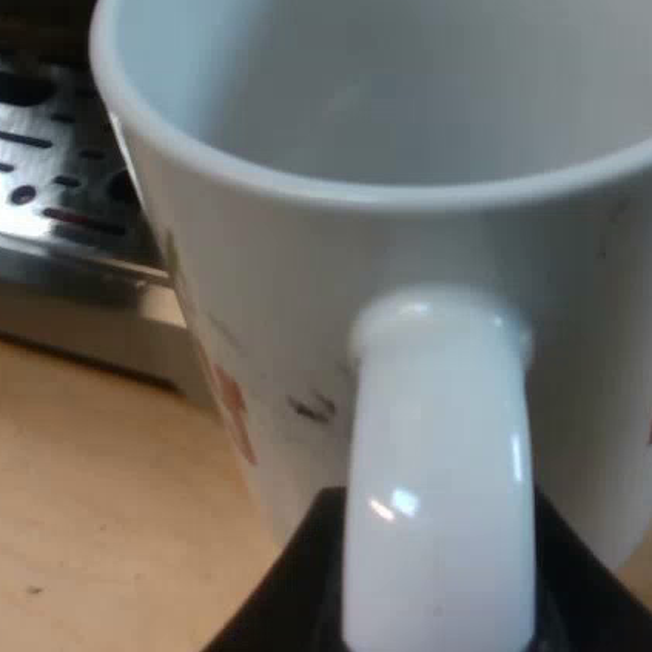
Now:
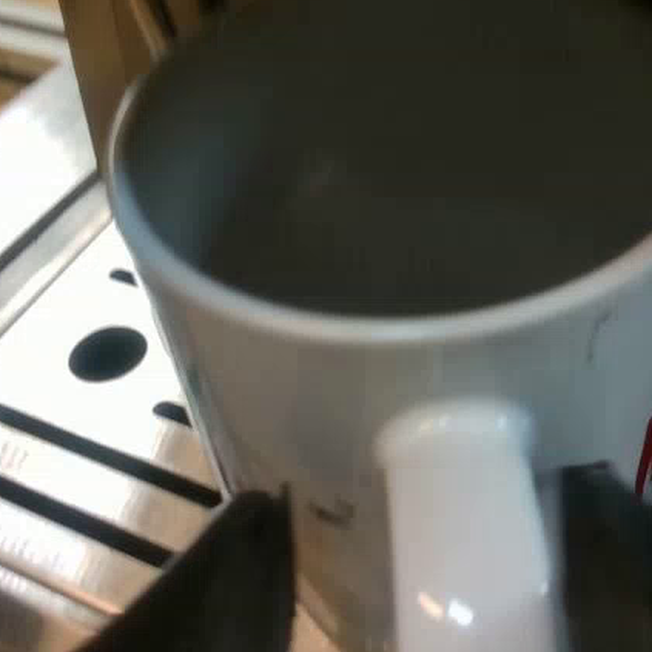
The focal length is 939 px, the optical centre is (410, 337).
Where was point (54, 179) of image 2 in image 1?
out of view
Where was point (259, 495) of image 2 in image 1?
on the gripper
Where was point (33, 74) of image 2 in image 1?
out of view
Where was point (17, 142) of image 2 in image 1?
out of view
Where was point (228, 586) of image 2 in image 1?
on the gripper
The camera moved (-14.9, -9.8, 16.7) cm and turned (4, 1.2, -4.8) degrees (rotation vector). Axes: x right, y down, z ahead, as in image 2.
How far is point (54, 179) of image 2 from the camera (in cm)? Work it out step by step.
Same point in image 1: out of view, so can't triangulate
Depth ≈ 29.3 cm
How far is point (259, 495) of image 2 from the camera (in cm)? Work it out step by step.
Same point in image 1: it moves with the camera, so can't triangulate
Depth ≈ 11.5 cm
